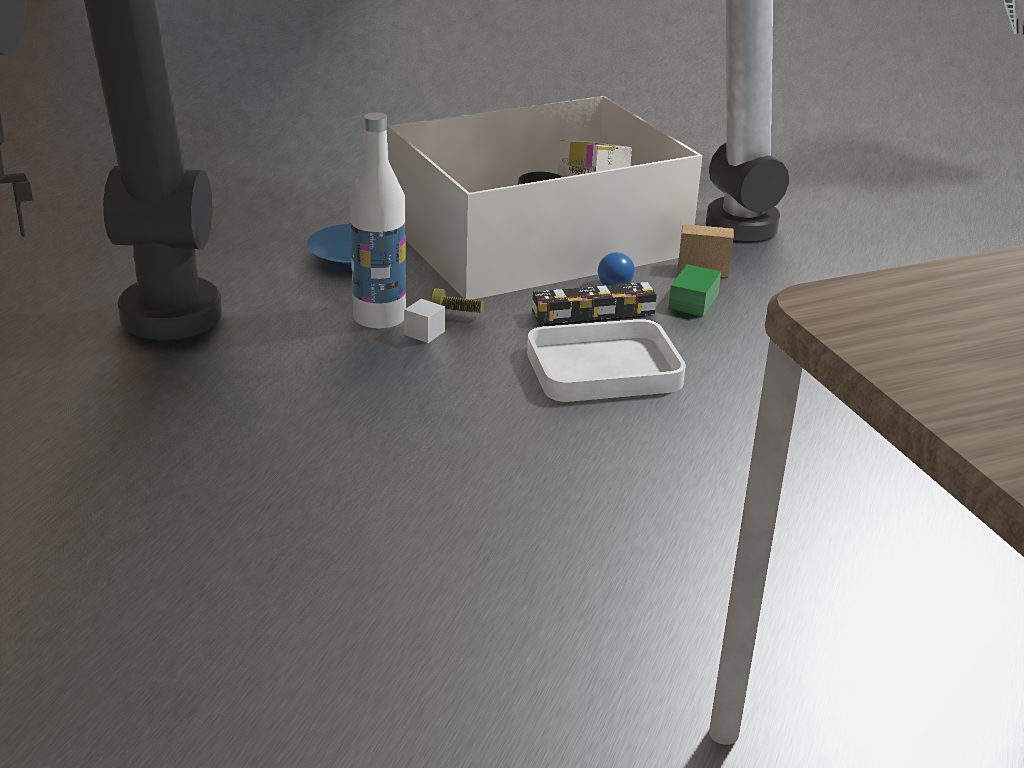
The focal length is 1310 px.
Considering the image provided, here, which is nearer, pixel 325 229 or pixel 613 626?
pixel 613 626

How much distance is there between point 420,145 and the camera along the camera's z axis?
2127 millimetres

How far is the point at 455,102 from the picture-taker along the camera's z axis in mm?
2701

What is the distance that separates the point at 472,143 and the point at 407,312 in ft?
1.50

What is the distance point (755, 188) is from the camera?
6.939 feet

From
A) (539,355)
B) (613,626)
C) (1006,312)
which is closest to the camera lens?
(1006,312)

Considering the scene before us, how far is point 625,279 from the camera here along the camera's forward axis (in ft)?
6.45

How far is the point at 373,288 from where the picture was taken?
6.020 feet

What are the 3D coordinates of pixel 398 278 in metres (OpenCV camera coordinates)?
(-0.160, -0.148, 1.843)

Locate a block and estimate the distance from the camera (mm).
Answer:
(694,290), 1916 mm

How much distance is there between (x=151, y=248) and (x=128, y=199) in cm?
7.5

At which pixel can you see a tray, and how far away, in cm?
(605,360), 180.5 cm

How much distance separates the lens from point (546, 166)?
2.26 m

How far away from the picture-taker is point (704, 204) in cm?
229.0

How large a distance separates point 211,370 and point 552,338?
468mm

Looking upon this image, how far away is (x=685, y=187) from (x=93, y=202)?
3.248 feet

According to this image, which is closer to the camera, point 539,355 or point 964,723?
point 964,723

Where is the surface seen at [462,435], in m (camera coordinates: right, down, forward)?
(-0.062, 0.064, 1.638)

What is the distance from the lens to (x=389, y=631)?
1326mm
